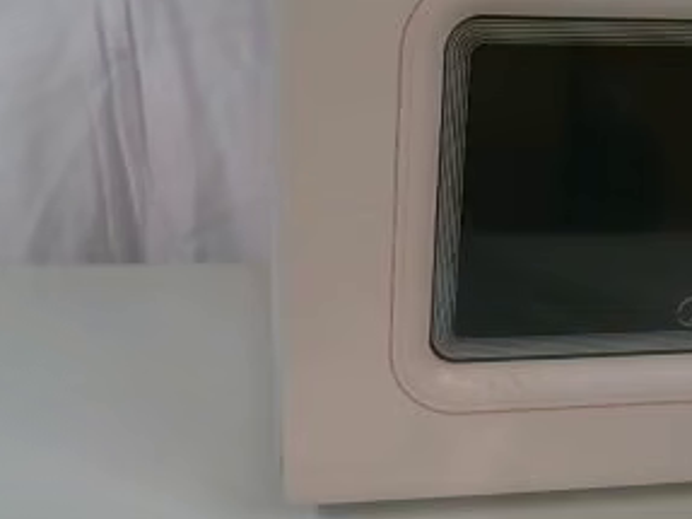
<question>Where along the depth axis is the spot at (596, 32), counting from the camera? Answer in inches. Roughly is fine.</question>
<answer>12</answer>
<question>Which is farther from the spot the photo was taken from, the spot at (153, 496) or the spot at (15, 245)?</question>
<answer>spot at (15, 245)</answer>
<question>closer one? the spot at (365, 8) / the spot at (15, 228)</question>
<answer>spot at (365, 8)</answer>
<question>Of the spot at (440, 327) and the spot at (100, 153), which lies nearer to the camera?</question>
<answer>spot at (440, 327)</answer>
